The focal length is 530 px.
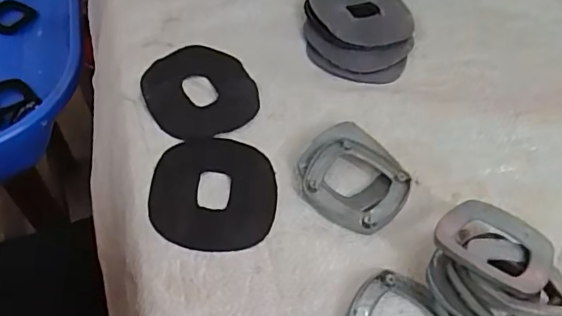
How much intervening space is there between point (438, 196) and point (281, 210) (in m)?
0.106

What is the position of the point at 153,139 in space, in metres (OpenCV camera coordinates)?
(-0.084, -0.012, 0.345)

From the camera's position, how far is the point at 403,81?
1.352ft

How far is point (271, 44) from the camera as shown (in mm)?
422

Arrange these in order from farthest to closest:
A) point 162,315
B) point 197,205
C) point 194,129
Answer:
point 194,129
point 197,205
point 162,315

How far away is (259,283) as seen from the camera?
297mm

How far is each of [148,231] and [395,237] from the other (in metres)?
0.150

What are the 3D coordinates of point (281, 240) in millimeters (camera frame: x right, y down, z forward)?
(-1, 50, 316)

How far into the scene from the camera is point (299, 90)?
0.394m

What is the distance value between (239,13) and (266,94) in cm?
9.1

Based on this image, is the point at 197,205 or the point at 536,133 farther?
the point at 536,133

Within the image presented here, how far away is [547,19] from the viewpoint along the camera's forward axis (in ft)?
1.590

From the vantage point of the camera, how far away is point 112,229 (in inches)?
13.40

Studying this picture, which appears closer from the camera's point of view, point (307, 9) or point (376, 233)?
point (376, 233)

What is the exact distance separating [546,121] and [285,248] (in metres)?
0.218

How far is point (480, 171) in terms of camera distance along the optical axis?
368 millimetres

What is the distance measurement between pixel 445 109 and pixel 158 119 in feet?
0.675

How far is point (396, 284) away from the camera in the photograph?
303mm

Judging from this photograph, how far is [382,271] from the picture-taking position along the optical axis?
30.4cm

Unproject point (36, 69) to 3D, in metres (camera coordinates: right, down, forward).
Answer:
(-0.336, -0.121, 0.713)

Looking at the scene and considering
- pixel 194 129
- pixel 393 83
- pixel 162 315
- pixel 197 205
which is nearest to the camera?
pixel 162 315

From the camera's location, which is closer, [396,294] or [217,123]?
[396,294]

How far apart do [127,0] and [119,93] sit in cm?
10.2
